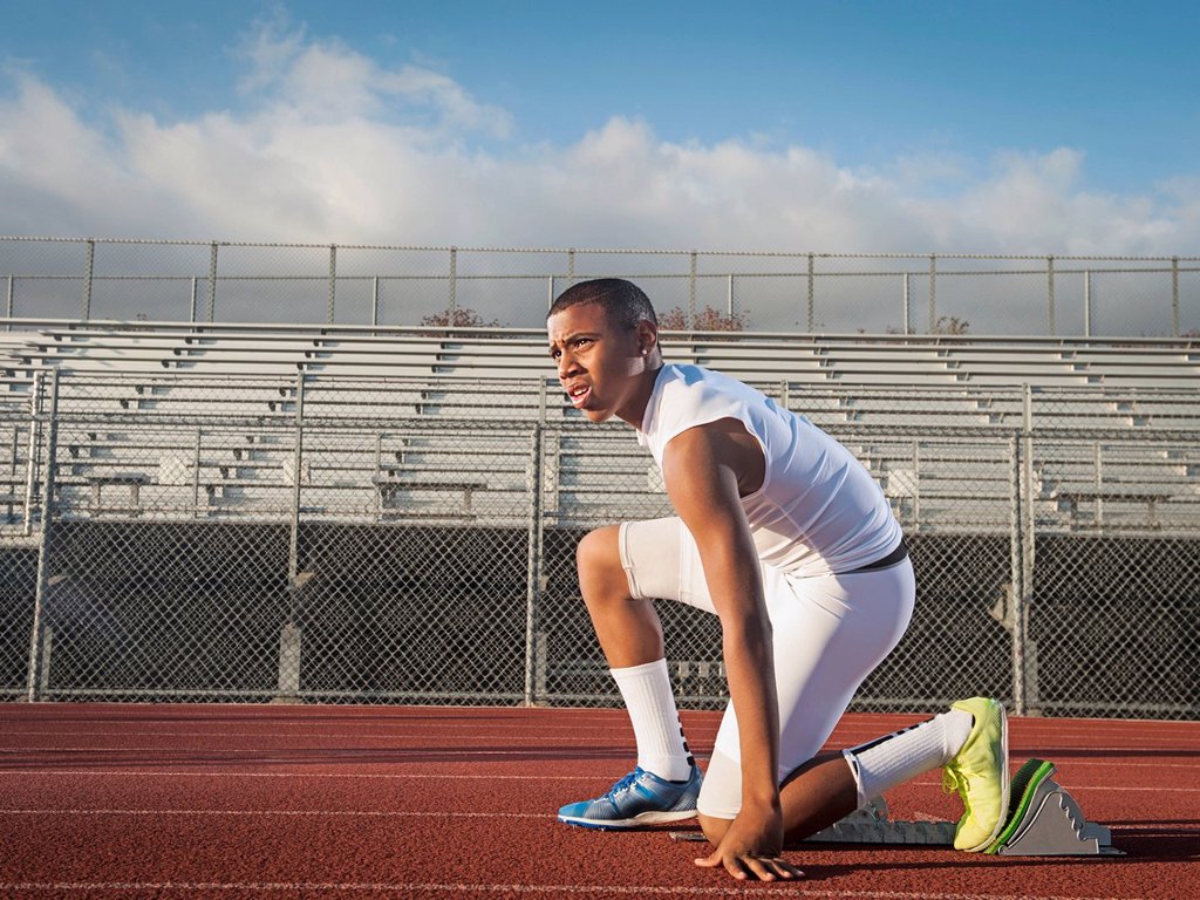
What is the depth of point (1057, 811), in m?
3.098
